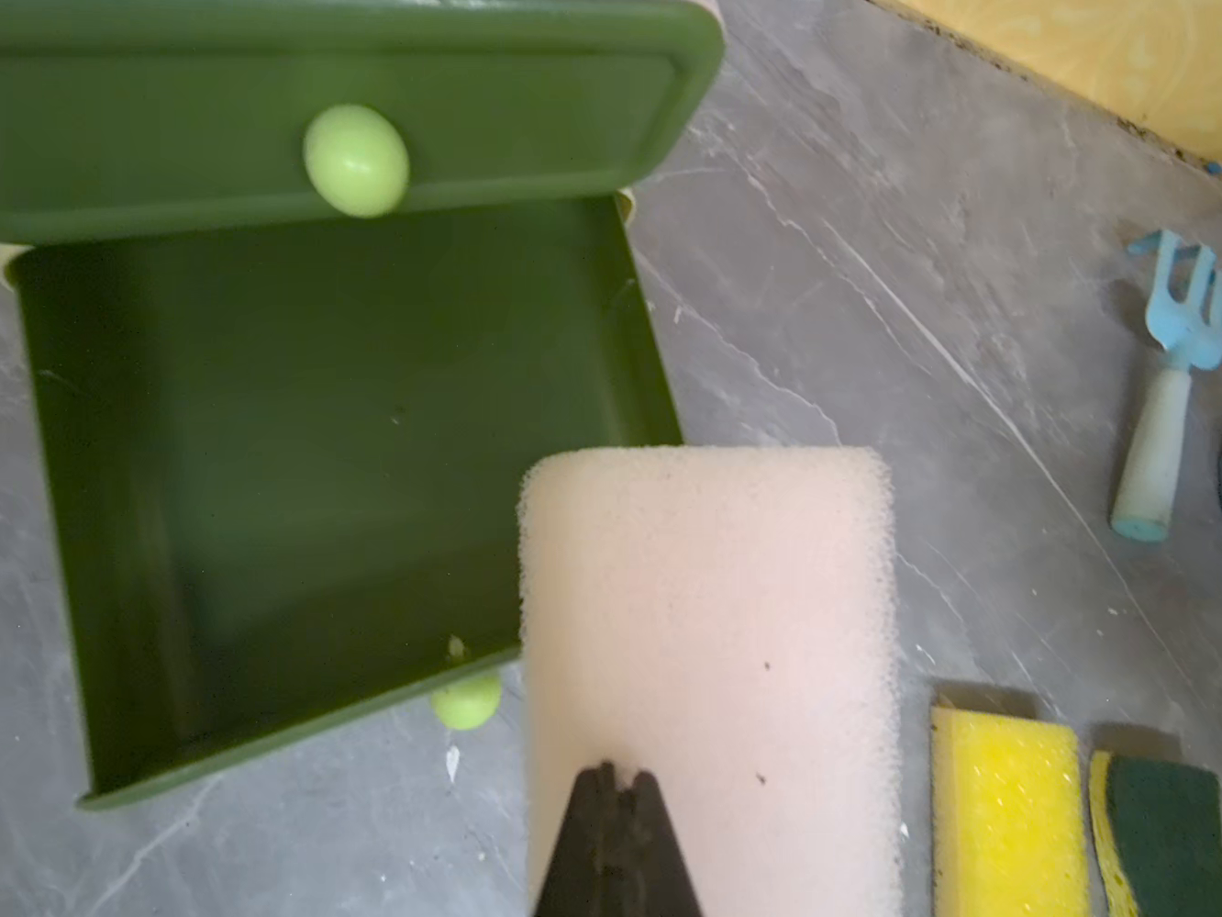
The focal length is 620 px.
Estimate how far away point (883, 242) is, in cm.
35.9
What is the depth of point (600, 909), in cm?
6.7
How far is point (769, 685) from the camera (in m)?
0.099
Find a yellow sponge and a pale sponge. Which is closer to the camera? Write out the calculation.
Yellow sponge: at (1006, 785), depth: about 28.3 cm
Pale sponge: at (706, 563), depth: about 10.0 cm
Comparison: 10.0 < 28.3
Closer to the camera: pale sponge
